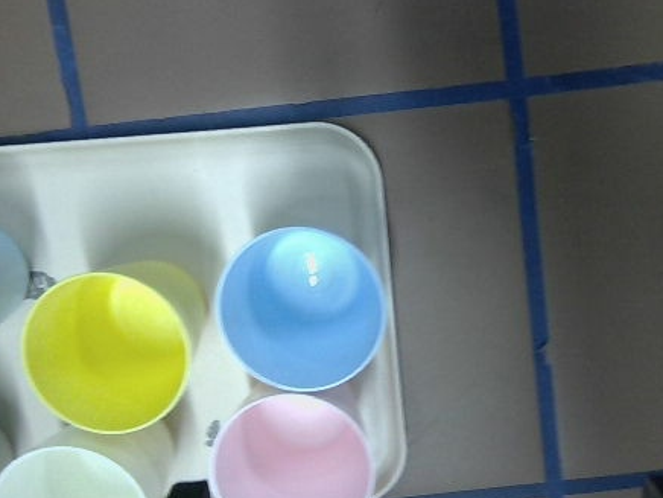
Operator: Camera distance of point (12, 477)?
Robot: approximately 34.5 centimeters
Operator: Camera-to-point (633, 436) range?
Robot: approximately 37.9 centimeters
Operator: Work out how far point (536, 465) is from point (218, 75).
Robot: approximately 26.9 centimeters
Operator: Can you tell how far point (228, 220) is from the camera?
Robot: approximately 37.4 centimeters
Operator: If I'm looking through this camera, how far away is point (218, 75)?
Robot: approximately 36.1 centimeters
